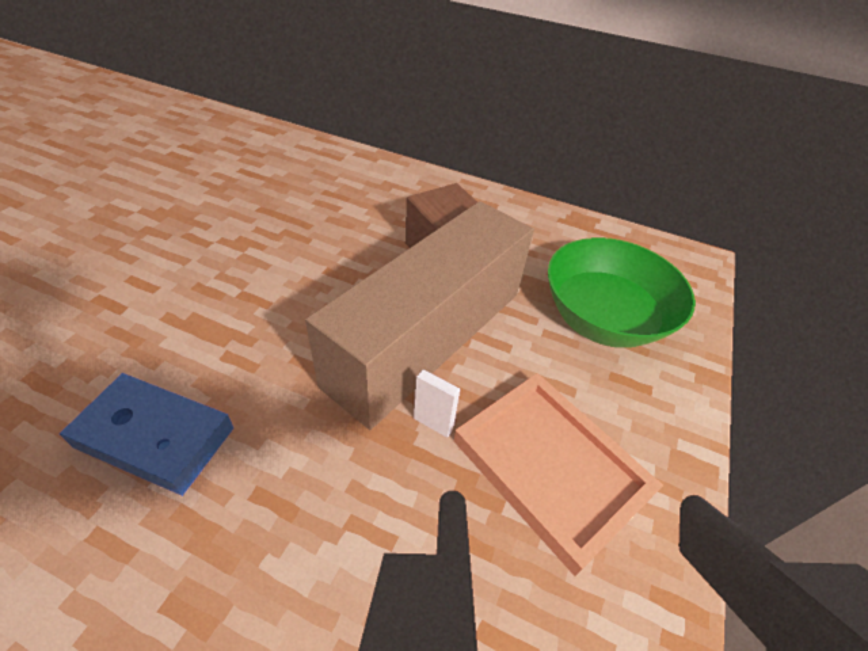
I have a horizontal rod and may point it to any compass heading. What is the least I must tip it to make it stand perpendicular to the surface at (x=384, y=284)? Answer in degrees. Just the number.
90
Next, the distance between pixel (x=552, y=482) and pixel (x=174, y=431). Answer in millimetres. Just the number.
245
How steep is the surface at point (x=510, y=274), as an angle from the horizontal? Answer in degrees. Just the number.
90
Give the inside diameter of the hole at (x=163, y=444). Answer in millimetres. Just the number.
8
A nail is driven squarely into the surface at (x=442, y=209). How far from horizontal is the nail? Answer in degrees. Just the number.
90
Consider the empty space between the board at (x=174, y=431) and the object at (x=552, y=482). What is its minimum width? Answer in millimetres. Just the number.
152
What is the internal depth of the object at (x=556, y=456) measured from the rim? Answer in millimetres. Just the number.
8
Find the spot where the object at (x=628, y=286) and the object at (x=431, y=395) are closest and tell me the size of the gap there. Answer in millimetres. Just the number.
132
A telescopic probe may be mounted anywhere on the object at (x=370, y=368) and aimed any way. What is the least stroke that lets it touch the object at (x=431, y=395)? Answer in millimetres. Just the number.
15
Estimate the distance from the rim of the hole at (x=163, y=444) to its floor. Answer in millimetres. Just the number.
3
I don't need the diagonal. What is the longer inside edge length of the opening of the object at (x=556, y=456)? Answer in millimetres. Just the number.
95
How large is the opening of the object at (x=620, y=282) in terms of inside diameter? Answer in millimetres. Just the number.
119
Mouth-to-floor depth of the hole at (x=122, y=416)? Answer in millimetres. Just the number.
7
